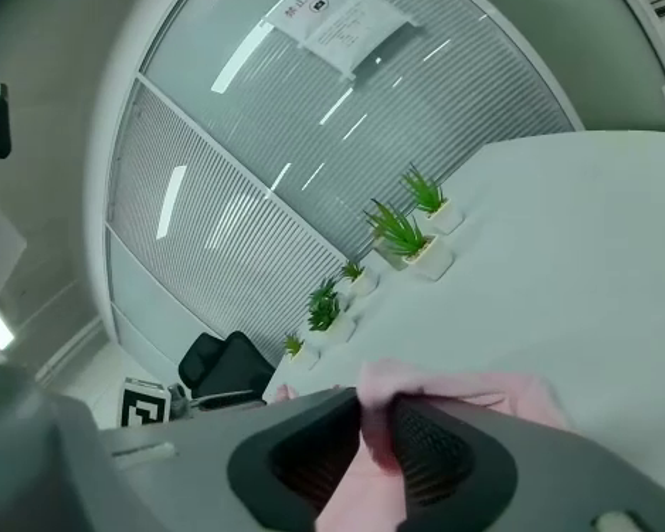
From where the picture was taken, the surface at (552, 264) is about 0.118 metres away.
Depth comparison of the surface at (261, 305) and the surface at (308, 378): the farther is the surface at (261, 305).
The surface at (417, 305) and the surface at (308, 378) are 0.292 metres apart.
